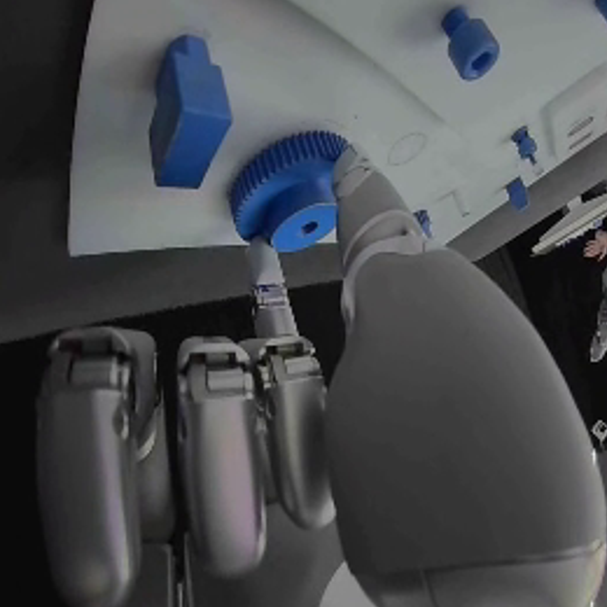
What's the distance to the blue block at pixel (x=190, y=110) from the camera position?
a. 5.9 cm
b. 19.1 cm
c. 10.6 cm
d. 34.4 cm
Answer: a. 5.9 cm
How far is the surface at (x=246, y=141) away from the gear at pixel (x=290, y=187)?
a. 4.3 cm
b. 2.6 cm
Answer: b. 2.6 cm
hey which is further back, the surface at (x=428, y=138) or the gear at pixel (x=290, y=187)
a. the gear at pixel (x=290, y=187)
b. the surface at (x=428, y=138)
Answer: b. the surface at (x=428, y=138)
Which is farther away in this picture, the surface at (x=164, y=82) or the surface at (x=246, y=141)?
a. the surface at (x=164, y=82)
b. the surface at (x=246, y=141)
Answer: b. the surface at (x=246, y=141)
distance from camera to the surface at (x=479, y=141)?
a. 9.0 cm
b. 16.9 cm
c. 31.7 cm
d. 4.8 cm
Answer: b. 16.9 cm
